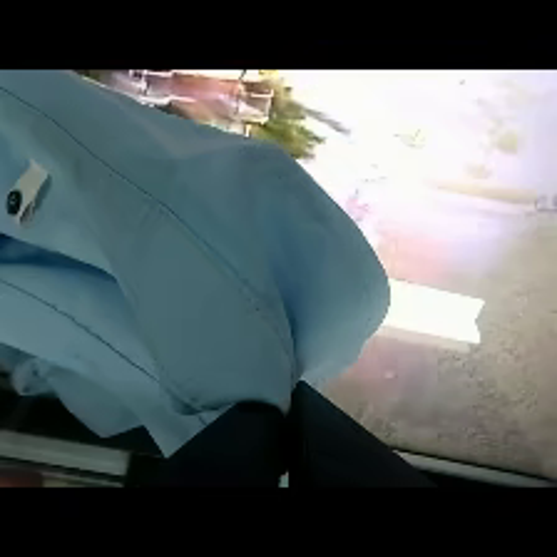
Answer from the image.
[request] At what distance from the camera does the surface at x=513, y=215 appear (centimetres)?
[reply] 38.7 centimetres
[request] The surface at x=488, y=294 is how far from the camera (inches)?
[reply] 16.3 inches
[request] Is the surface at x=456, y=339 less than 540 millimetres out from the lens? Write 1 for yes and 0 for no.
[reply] 1
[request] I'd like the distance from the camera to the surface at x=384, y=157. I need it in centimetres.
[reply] 36.2 centimetres
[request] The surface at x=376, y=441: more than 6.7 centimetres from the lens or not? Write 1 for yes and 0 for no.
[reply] 1
